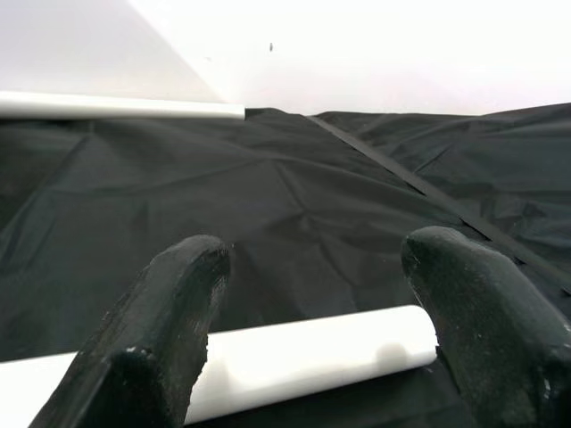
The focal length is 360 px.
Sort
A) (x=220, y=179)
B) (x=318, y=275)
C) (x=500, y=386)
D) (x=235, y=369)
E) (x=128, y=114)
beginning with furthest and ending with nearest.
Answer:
1. (x=128, y=114)
2. (x=220, y=179)
3. (x=318, y=275)
4. (x=235, y=369)
5. (x=500, y=386)

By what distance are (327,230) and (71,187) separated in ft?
0.70

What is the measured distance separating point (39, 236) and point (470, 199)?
329mm

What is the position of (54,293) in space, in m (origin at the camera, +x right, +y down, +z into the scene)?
(-0.121, 0.045, 0.191)

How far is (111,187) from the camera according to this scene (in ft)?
1.00

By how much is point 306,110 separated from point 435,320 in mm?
604

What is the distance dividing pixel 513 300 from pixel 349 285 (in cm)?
15.4

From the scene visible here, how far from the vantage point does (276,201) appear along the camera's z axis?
11.63 inches

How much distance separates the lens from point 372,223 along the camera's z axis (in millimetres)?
276

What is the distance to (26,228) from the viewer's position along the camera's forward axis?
238 millimetres

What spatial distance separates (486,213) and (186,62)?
0.49m

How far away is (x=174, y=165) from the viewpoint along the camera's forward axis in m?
0.37

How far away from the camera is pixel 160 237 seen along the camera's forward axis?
240mm

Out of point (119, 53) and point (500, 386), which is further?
point (119, 53)

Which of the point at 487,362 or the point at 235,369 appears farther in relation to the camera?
the point at 235,369

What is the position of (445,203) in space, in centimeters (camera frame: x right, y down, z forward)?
(13.7, -0.4, 31.0)

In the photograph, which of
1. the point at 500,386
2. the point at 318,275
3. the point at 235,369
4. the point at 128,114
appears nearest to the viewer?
the point at 500,386

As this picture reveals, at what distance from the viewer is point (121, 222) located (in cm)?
25.3

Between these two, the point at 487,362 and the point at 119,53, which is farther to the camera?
the point at 119,53

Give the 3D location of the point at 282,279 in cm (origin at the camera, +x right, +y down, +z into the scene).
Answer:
(-0.2, 4.1, 21.2)

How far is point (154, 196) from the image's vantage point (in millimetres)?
295

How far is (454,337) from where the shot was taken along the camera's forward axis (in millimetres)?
77
